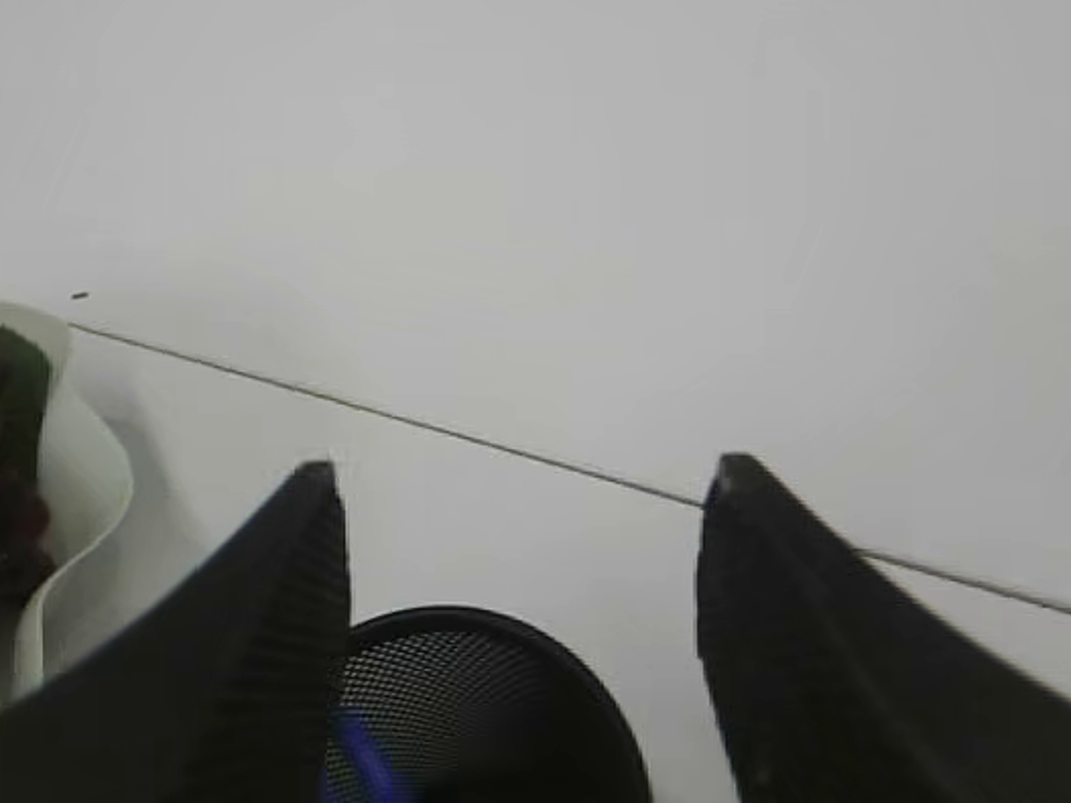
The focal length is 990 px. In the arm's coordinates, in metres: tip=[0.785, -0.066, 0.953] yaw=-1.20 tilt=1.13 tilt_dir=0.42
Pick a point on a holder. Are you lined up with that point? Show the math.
Holder: at (482, 710)
Going straight down, the gripper lands at: (559, 719)
Gap right in the picture ≈ -0.016 m
Gap up in the picture ≈ 0.006 m
Picture right, in the arm's axes = (cos(yaw), sin(yaw)) = (cos(-1.20), sin(-1.20)) = (0.362, -0.932)
Picture up, in the arm's axes = (-sin(yaw), cos(yaw)) = (0.932, 0.362)
Move = gap right · picture right + gap up · picture up = -0.016 · (0.362, -0.932) + 0.006 · (0.932, 0.362) = (0.000, 0.017) m
Target = tip + move = (0.785, -0.066) + (0.000, 0.017) = (0.785, -0.049) m
Distance to move = √(0.000² + 0.017²) = 0.017 m
Lined up (within 0.02 m)? 0.017 < 0.02, so yes
